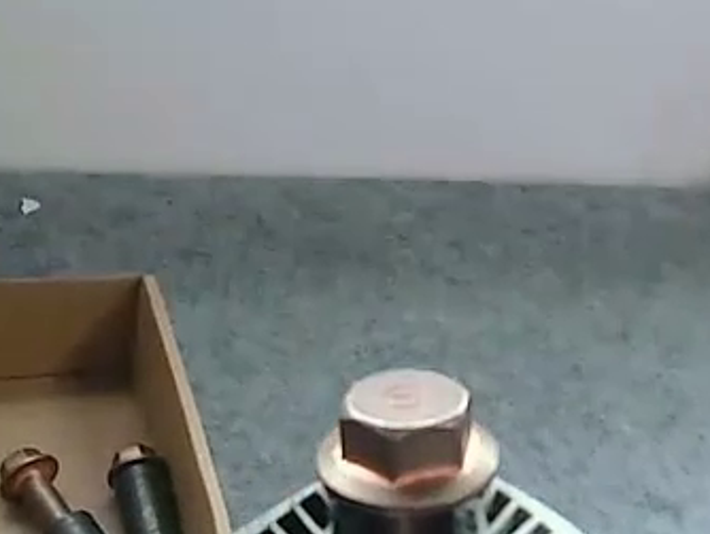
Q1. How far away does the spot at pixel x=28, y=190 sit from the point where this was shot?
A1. 48.2 centimeters

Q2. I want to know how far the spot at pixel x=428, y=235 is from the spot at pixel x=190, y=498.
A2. 25.4 centimeters

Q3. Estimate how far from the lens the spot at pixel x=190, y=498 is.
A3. 31.2 centimeters

